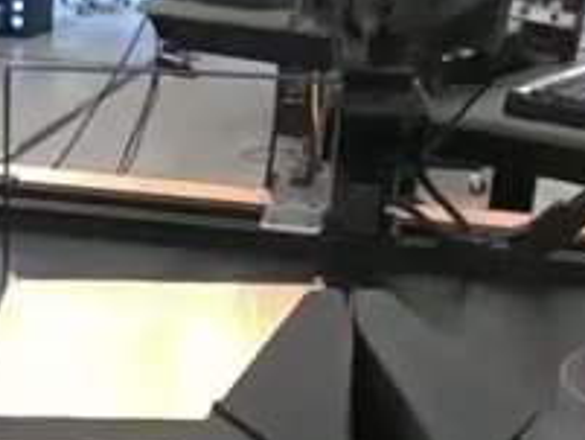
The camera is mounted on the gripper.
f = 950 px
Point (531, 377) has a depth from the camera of 62 centimeters.
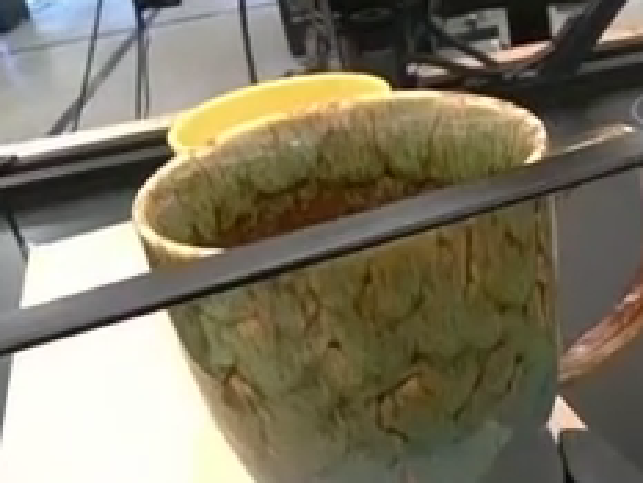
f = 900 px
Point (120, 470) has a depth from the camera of 34 centimeters.
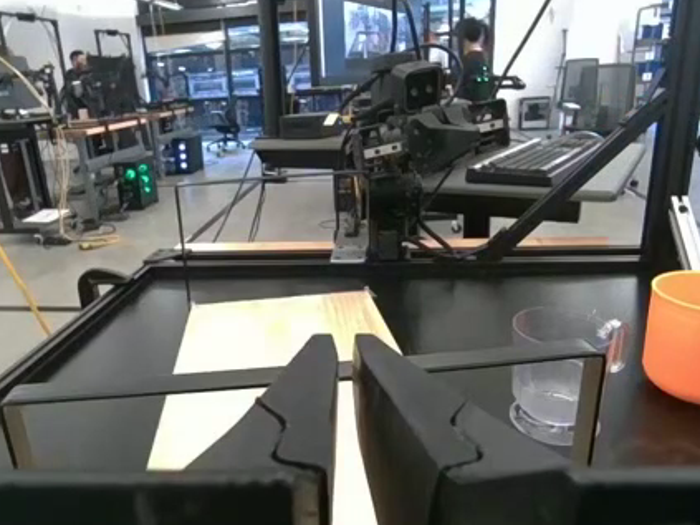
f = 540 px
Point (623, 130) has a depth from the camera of 73 centimeters.
